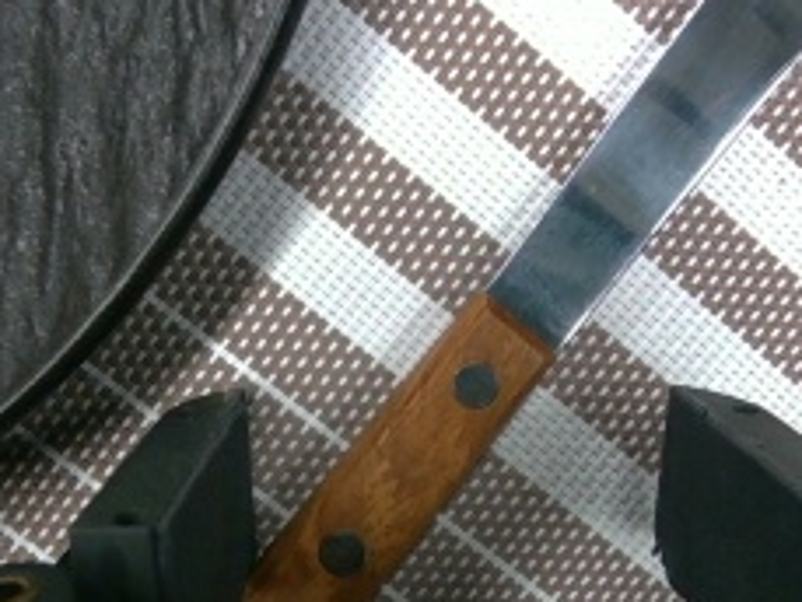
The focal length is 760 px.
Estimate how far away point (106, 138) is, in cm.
8.7
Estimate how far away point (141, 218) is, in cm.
8.4
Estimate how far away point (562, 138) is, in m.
0.11
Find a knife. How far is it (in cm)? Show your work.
Pixel: (344, 544)
Endpoints: (435, 346), (515, 409)
Size in pixels = √((515 - 435)² + (409 - 346)²) = 102 px
True size ≈ 1.3 cm
Distance = focal length · true size / size in pixels = 760 · 1.3 / 102 = 9.7 cm
